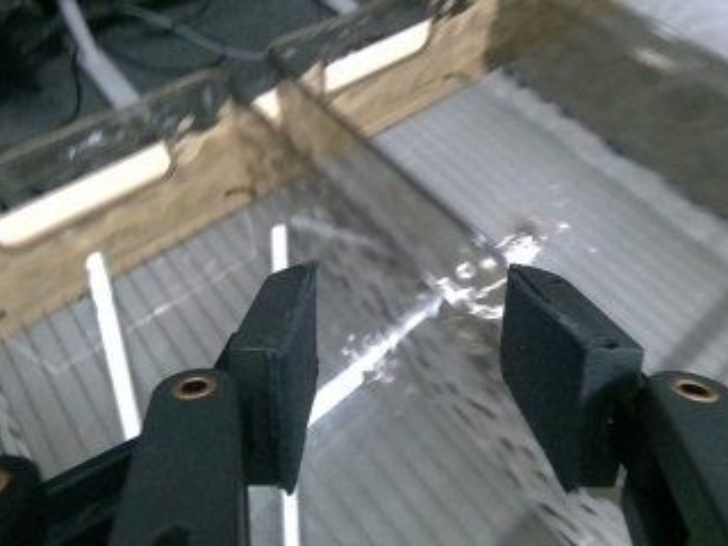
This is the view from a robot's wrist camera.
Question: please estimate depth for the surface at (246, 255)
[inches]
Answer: 10.2 in

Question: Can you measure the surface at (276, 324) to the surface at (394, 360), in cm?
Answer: 15.7 cm

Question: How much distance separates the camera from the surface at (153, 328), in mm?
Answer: 237 mm

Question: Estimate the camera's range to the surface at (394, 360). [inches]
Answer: 9.1 in

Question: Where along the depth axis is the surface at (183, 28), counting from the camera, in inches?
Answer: 58.0 in

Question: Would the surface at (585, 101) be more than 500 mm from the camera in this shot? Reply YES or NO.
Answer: NO

